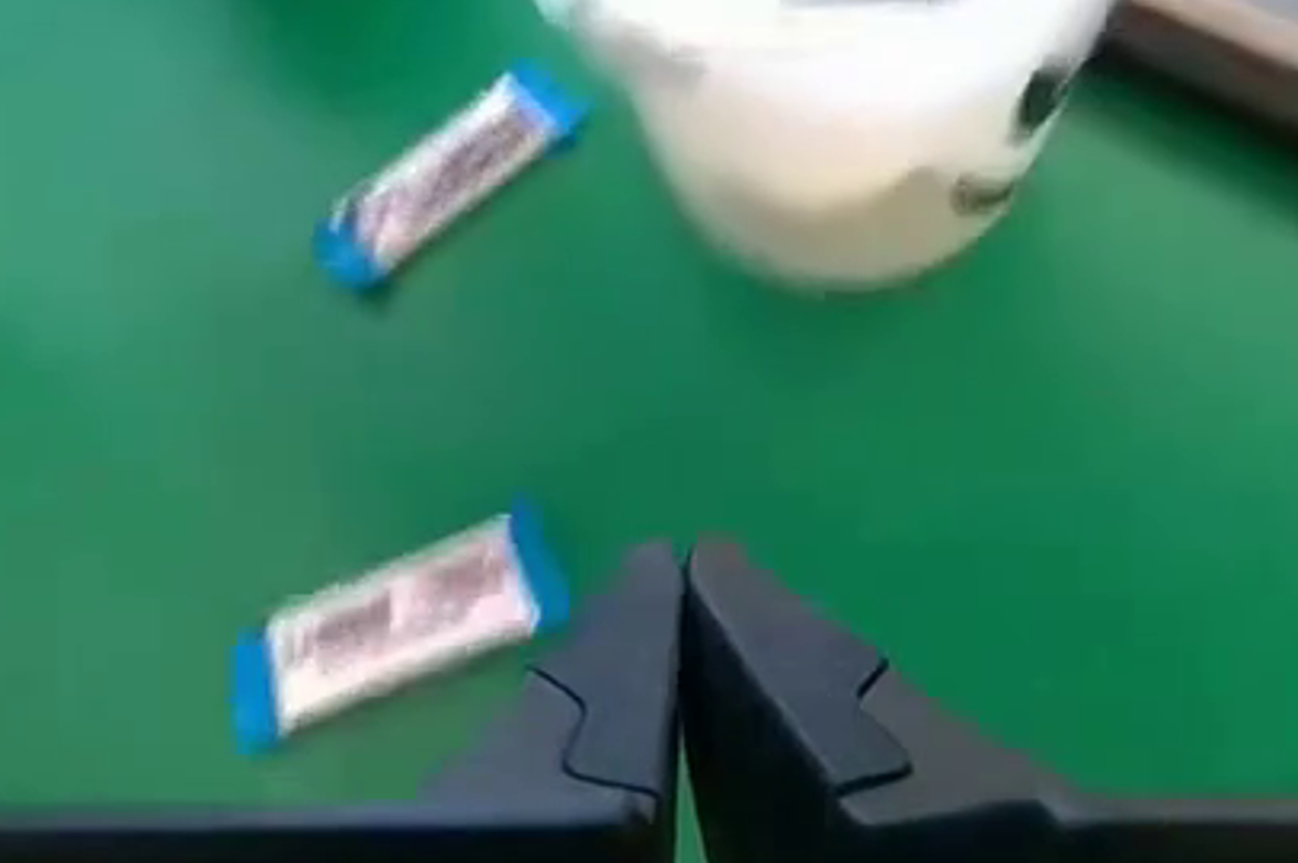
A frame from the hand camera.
Input: Along its longest axis, how long is the white-and-blue bar located at (404, 621)?
Output: 92 millimetres
Input: To pick up the white-and-blue bar located at (404, 621), how wide is it across?
Output: 32 millimetres
Input: What's the distance to the white-and-blue bar located at (404, 621) from the camera position?
Output: 273 millimetres
